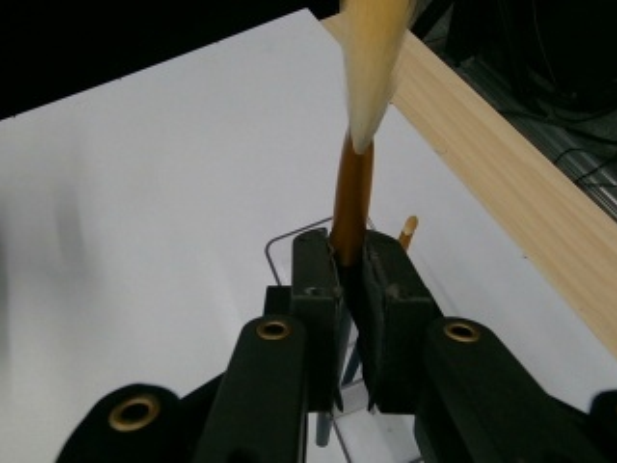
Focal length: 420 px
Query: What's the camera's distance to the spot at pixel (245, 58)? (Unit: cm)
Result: Approximately 48.7 centimetres.
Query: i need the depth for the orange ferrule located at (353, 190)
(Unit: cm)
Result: Approximately 9.1 centimetres.
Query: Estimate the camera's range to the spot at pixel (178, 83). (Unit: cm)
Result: Approximately 47.3 centimetres.
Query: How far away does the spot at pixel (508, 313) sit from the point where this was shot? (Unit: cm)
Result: Approximately 30.7 centimetres.
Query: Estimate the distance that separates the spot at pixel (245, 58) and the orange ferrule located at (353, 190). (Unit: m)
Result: Approximately 0.449 metres.
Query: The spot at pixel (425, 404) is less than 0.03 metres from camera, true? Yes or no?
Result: No.
